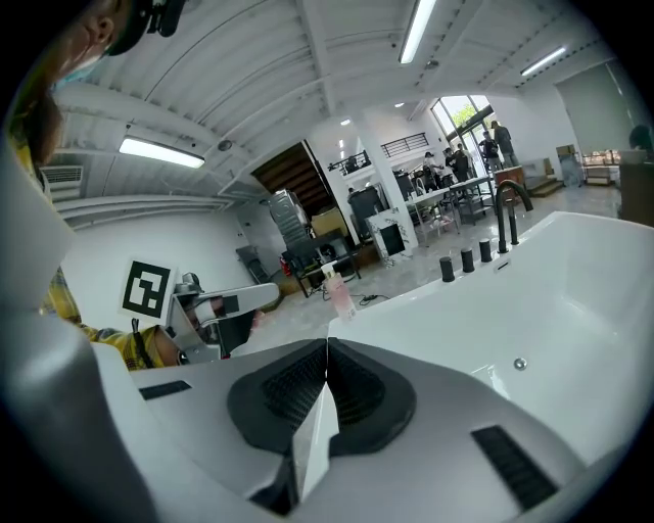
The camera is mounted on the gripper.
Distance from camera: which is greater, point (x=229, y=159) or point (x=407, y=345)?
point (x=229, y=159)

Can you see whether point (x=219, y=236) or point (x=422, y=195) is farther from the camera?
point (x=219, y=236)

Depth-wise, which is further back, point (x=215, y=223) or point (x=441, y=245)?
point (x=215, y=223)

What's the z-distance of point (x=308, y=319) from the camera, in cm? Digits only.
184

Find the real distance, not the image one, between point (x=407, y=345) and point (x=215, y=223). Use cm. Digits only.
410

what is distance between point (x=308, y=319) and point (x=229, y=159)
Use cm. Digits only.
303

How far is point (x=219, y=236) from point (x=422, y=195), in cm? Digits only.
424

